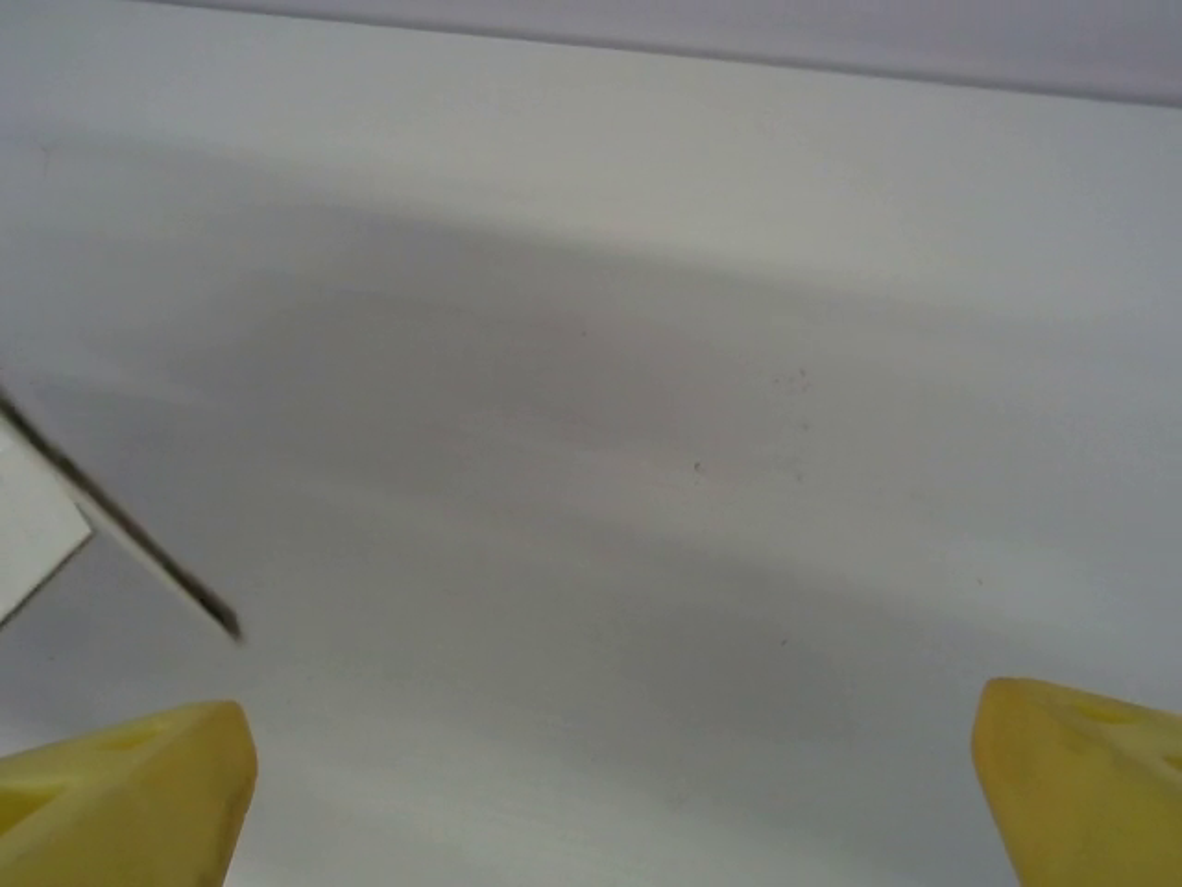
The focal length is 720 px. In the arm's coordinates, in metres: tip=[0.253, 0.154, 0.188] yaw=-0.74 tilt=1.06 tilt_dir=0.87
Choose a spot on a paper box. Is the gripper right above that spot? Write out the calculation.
Paper box: at (28, 536)
Spot straight below the gripper: (640, 852)
Offset right in the picture ~ -0.265 m
Offset up in the picture ~ 0.122 m
Picture right, in the arm's axes = (cos(yaw), sin(yaw)) = (cos(-0.74), sin(-0.74)) = (0.738, -0.674)
Picture up, in the arm's axes = (-sin(yaw), cos(yaw)) = (0.674, 0.738)
Move = offset right * picture right + offset up * picture up = -0.265 * (0.738, -0.674) + 0.122 * (0.674, 0.738) = (-0.113, 0.269) m
Goal = tip + move = (0.253, 0.154) + (-0.113, 0.269) = (0.140, 0.423) m
Length of the move = sqrt((-0.113)**2 + 0.269**2) = 0.292 m
Lined up (within 0.02 m)? 0.292 >= 0.02, so no
